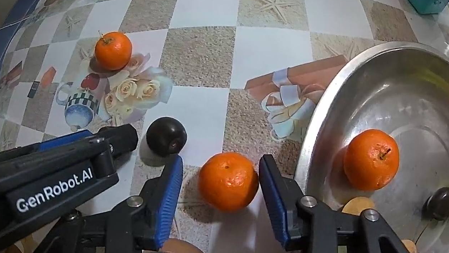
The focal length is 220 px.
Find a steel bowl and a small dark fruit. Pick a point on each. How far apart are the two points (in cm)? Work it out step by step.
Steel bowl: at (403, 89), depth ≈ 13.9 cm
Small dark fruit: at (166, 136), depth ≈ 14.2 cm
Offset across the image ≈ 19.6 cm
Depth offset = 14.2 - 13.9 = 0.3 cm
Distance = sqrt(offset across the image^2 + depth offset^2) = sqrt(19.6^2 + 0.3^2) = 19.6 cm
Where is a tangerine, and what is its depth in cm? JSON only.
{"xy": [372, 155], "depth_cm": 10.4}
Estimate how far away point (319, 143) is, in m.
0.12
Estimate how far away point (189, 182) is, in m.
0.15
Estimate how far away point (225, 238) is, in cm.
12.9
